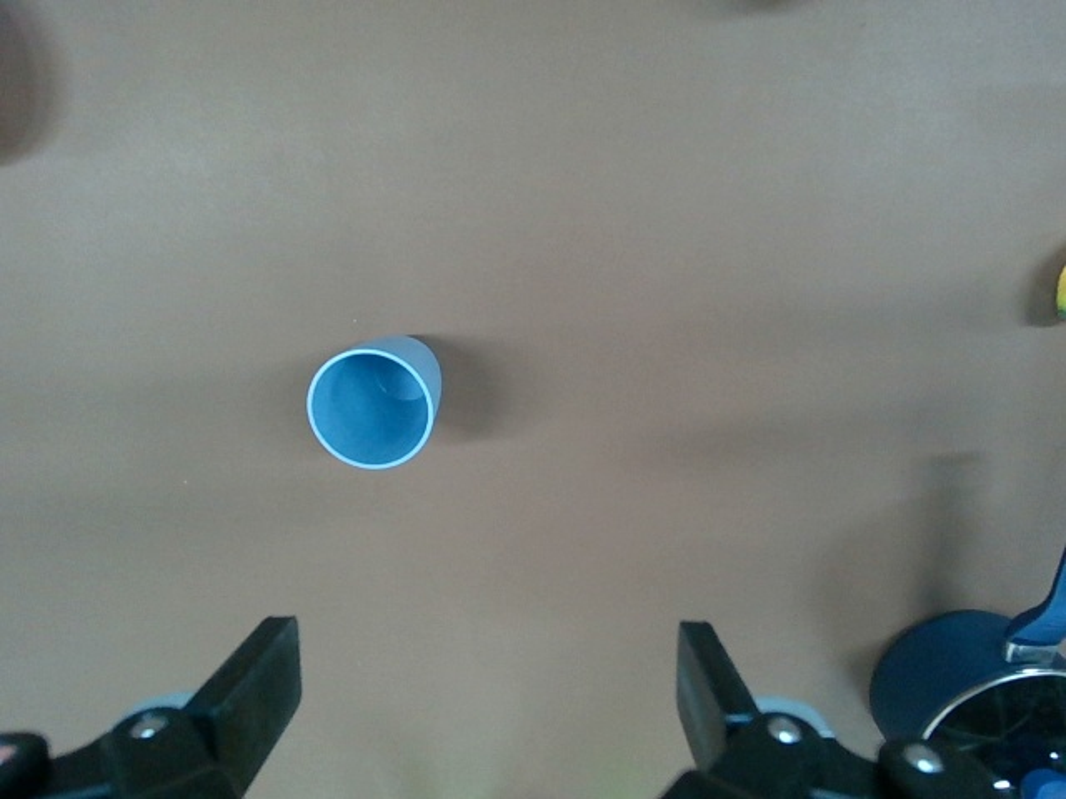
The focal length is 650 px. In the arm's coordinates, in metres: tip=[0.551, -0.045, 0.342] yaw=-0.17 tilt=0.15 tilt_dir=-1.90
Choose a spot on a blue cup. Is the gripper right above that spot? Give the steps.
Blue cup: pixel (375, 392)
Going straight down, the gripper lands at: (528, 362)
Offset right in the image ≈ -0.117 m
Offset up in the image ≈ -0.019 m
Image right, in the arm's axes = (cos(yaw), sin(yaw)) = (cos(-0.17), sin(-0.17)) = (0.986, -0.169)
Image up, in the arm's axes = (-sin(yaw), cos(yaw)) = (0.169, 0.986)
Move = offset right × image right + offset up × image up = -0.117 × (0.986, -0.169) + (-0.019) × (0.169, 0.986) = (-0.119, 0.001) m
Goal = tip + move = (0.551, -0.045) + (-0.119, 0.001) = (0.432, -0.044) m
Distance to move = √((-0.119)² + 0.001²) = 0.119 m
Lined up (within 0.02 m)? 0.119 ≥ 0.02, so no
